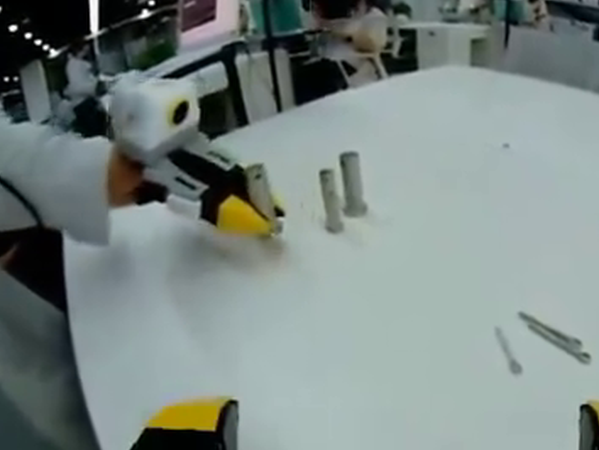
(1) Work out how far point [342, 51] is from the camera's viewpoint. (Unit: millimetres) A rough figure will do. Tell me briefly.
Solution: Approximately 2278 mm.
(2) What is the depth value of point [332, 156], in millimetres? A rough figure will do. Tell me briefly.
Solution: Depth: 506 mm.
(3) Can you tell how far point [315, 190] is from the camera, in millimetres? A rough figure will do. Tell me briefly.
Solution: Looks like 426 mm.
(4) Which is at a greater distance from the camera, point [371, 95] or point [217, 283]? Answer in a sentence.
Solution: I'd go with point [371, 95].
(5) how far apart point [371, 95] and point [342, 51]
(Unit: millimetres) A rough figure will do. Tell me briefly.
Solution: About 1755 mm, straight-line.
